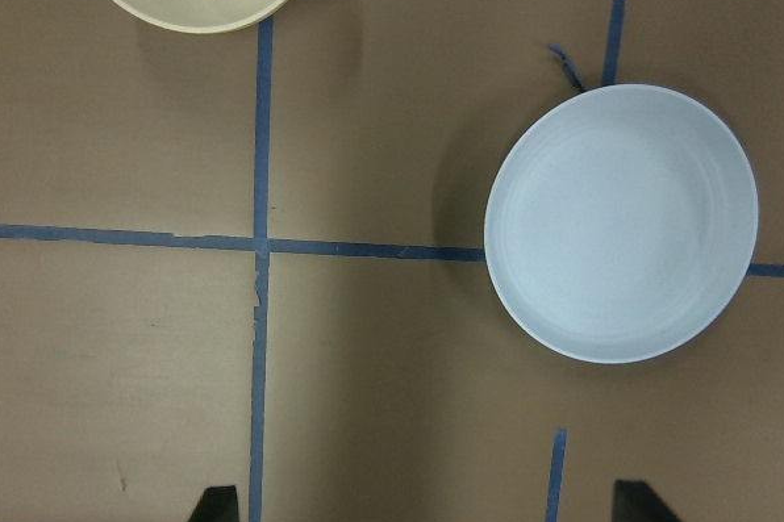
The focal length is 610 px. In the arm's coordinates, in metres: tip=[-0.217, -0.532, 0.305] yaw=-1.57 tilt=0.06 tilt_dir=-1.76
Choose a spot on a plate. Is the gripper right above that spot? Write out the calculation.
Plate: at (624, 212)
Spot straight below the gripper: (369, 303)
Gap right in the image: about 0.194 m
Gap up in the image: about 0.064 m
Image right, in the arm's axes = (cos(yaw), sin(yaw)) = (cos(-1.57), sin(-1.57)) = (0.001, -1.000)
Image up, in the arm's axes = (-sin(yaw), cos(yaw)) = (1.000, 0.001)
Move = gap right * image right + gap up * image up = 0.194 * (0.001, -1.000) + 0.064 * (1.000, 0.001) = (0.064, -0.194) m
Target = tip + move = (-0.217, -0.532) + (0.064, -0.194) = (-0.153, -0.726) m
Length of the move = sqrt(0.064^2 + (-0.194)^2) = 0.204 m
Lined up (within 0.02 m)? 0.204 >= 0.02, so no
